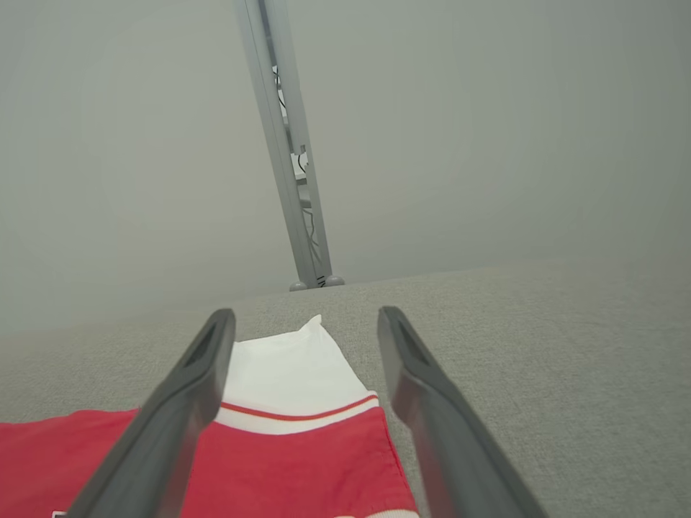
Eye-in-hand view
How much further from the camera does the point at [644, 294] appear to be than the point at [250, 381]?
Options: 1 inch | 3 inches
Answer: 3 inches
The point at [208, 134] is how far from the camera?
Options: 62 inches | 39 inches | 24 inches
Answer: 24 inches
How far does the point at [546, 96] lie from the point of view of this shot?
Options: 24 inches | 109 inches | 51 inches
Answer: 24 inches
